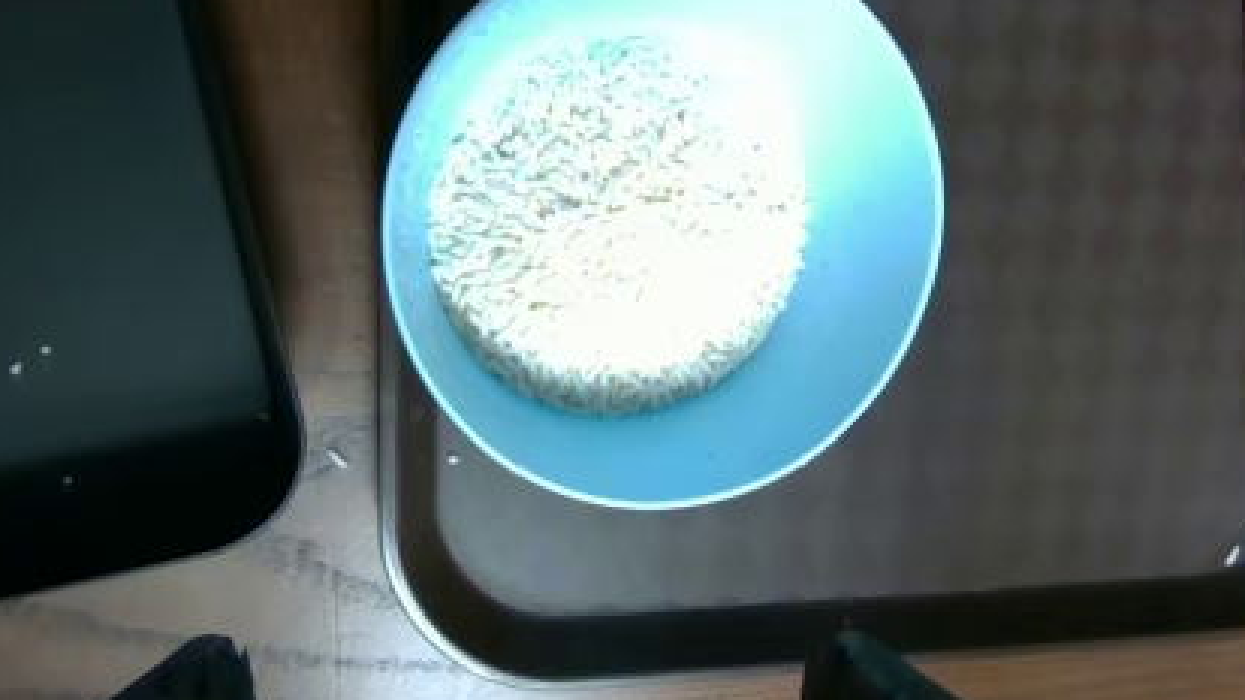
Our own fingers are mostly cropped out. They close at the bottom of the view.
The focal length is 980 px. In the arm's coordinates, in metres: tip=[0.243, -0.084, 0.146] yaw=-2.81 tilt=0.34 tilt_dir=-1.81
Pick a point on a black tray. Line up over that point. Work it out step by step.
Black tray: pixel (1047, 502)
Going straight down, the gripper lands at: (404, 374)
Offset right in the picture ≈ 0.188 m
Offset up in the picture ≈ -0.046 m
Picture right, in the arm's axes = (cos(yaw), sin(yaw)) = (cos(-2.81), sin(-2.81)) = (-0.946, -0.326)
Picture up, in the arm's axes = (-sin(yaw), cos(yaw)) = (0.326, -0.946)
Move = offset right × picture right + offset up × picture up = 0.188 × (-0.946, -0.326) + (-0.046) × (0.326, -0.946) = (-0.193, -0.018) m
Target = tip + move = (0.243, -0.084) + (-0.193, -0.018) = (0.050, -0.102) m
Distance to move = √((-0.193)² + (-0.018)²) = 0.194 m
Lined up already (within 0.02 m)? 0.194 ≥ 0.02, so no
